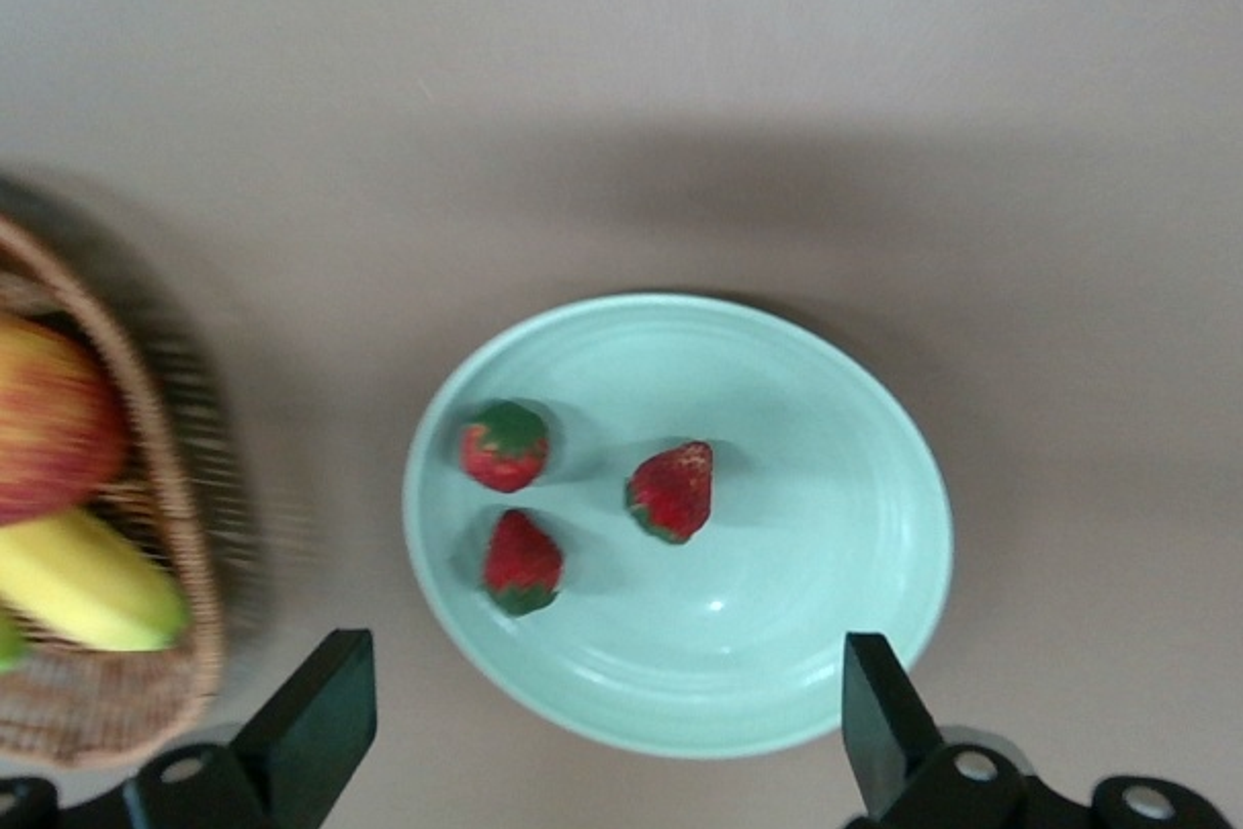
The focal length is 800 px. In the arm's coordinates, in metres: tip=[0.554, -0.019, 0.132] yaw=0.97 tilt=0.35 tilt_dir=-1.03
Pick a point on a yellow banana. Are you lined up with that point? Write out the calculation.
Yellow banana: at (82, 582)
Spot straight below the gripper: (686, 377)
Error right in the picture ≈ -0.232 m
Error up in the picture ≈ -0.079 m
Picture right, in the arm's axes = (cos(yaw), sin(yaw)) = (cos(0.97), sin(0.97)) = (0.565, 0.825)
Picture up, in the arm's axes = (-sin(yaw), cos(yaw)) = (-0.825, 0.565)
Move = error right · picture right + error up · picture up = -0.232 · (0.565, 0.825) + (-0.079) · (-0.825, 0.565) = (-0.066, -0.236) m
Target = tip + move = (0.554, -0.019) + (-0.066, -0.236) = (0.488, -0.255) m
Length of the move = √((-0.066)² + (-0.236)²) = 0.245 m
Lined up (within 0.02 m)? 0.245 ≥ 0.02, so no
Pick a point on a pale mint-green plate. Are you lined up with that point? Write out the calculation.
Pale mint-green plate: at (840, 525)
Spot straight below the gripper: (686, 377)
Error right in the picture ≈ 0.058 m
Error up in the picture ≈ -0.058 m
Picture right, in the arm's axes = (cos(yaw), sin(yaw)) = (cos(0.97), sin(0.97)) = (0.565, 0.825)
Picture up, in the arm's axes = (-sin(yaw), cos(yaw)) = (-0.825, 0.565)
Move = error right · picture right + error up · picture up = 0.058 · (0.565, 0.825) + (-0.058) · (-0.825, 0.565) = (0.081, 0.015) m
Target = tip + move = (0.554, -0.019) + (0.081, 0.015) = (0.635, -0.004) m
Length of the move = √(0.081² + 0.015²) = 0.082 m
Lined up (within 0.02 m)? 0.082 ≥ 0.02, so no
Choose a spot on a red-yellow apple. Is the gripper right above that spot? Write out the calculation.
Red-yellow apple: at (41, 443)
Spot straight below the gripper: (686, 377)
Error right in the picture ≈ -0.215 m
Error up in the picture ≈ -0.009 m
Picture right, in the arm's axes = (cos(yaw), sin(yaw)) = (cos(0.97), sin(0.97)) = (0.565, 0.825)
Picture up, in the arm's axes = (-sin(yaw), cos(yaw)) = (-0.825, 0.565)
Move = error right · picture right + error up · picture up = -0.215 · (0.565, 0.825) + (-0.009) · (-0.825, 0.565) = (-0.114, -0.182) m
Target = tip + move = (0.554, -0.019) + (-0.114, -0.182) = (0.440, -0.201) m
Length of the move = √((-0.114)² + (-0.182)²) = 0.215 m
Lined up (within 0.02 m)? 0.215 ≥ 0.02, so no
